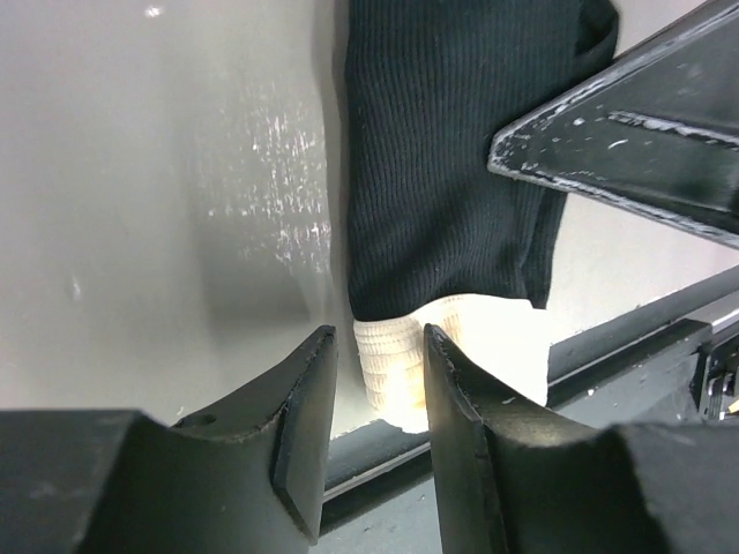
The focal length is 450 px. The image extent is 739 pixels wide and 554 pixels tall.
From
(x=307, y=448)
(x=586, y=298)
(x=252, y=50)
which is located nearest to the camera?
(x=307, y=448)

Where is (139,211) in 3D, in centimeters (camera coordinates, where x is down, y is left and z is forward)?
(-1.8, 6.3, 12.0)

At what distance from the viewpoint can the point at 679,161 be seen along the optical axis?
4.82 inches

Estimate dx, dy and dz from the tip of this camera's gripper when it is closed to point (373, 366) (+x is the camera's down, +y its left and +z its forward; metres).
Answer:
(0.012, 0.002, 0.007)

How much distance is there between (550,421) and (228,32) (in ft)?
0.402

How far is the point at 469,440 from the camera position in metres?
0.067

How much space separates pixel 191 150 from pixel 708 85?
0.447ft

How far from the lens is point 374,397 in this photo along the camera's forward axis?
16.2cm

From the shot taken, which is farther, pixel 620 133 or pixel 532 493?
pixel 620 133

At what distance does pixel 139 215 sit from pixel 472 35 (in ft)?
0.350

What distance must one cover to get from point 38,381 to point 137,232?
46 millimetres

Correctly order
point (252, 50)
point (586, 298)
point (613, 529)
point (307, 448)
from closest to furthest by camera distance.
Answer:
1. point (613, 529)
2. point (307, 448)
3. point (252, 50)
4. point (586, 298)

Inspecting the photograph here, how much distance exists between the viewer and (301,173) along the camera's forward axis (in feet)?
0.464

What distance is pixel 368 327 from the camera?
0.502ft

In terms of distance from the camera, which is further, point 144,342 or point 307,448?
point 144,342

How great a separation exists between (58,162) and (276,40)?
2.59 inches

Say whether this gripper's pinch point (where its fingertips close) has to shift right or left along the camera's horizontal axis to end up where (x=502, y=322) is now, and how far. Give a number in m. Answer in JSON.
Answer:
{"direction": "right", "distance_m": 0.044}

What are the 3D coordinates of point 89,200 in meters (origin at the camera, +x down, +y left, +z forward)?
(-0.020, 0.072, 0.113)

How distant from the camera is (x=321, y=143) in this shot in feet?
0.468

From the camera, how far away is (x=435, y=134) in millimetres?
139

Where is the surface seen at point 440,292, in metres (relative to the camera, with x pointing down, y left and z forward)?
(0.005, -0.022, 0.153)

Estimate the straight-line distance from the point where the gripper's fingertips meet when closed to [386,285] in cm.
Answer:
1.7

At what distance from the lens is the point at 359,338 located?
0.157 metres

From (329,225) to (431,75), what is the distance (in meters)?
0.056

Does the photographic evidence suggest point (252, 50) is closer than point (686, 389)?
Yes

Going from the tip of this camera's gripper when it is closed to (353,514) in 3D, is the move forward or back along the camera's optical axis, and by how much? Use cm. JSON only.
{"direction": "forward", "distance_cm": 3.8}

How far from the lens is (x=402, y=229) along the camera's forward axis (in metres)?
0.147
